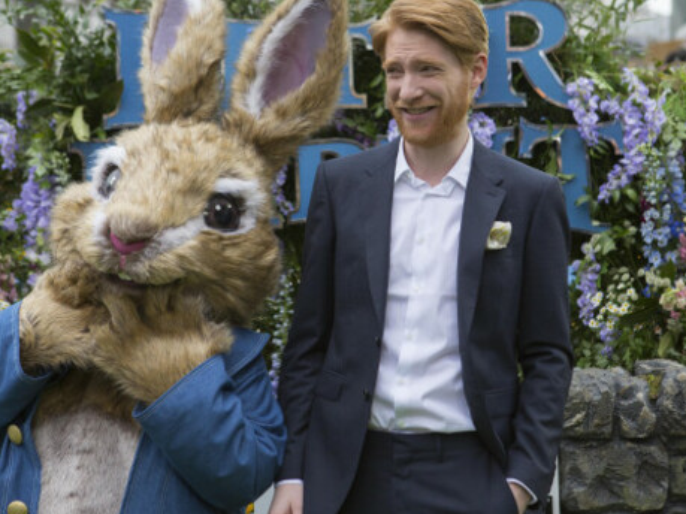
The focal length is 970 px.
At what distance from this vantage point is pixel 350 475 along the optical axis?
84.1 inches

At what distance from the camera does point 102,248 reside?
6.86 feet

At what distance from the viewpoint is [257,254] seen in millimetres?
2266

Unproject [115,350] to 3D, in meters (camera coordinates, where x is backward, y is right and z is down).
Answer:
(-2.08, -0.49, 0.20)

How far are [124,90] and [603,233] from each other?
7.22 ft

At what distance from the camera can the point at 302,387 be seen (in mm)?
2265

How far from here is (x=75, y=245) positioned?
7.23ft

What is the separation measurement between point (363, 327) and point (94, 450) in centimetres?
65

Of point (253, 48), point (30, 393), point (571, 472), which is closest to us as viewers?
point (30, 393)

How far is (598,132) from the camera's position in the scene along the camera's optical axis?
4.20 meters

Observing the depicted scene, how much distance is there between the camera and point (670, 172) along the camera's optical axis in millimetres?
4115

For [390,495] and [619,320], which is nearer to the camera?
[390,495]

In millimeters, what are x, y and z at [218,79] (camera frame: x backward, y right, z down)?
(-2510, -323, -461)

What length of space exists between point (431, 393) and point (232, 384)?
1.44 ft

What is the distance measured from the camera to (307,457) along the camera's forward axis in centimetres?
221

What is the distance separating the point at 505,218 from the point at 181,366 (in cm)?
80

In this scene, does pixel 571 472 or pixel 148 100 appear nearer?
pixel 148 100

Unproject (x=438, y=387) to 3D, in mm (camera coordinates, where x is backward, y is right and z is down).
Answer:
(-2128, 210, 287)

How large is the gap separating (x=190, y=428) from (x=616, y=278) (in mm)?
2643

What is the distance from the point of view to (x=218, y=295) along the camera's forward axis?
7.29 feet

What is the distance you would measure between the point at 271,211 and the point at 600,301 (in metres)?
2.21

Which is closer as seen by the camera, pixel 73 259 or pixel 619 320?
pixel 73 259

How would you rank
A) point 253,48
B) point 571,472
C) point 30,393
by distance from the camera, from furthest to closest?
point 571,472 > point 253,48 > point 30,393
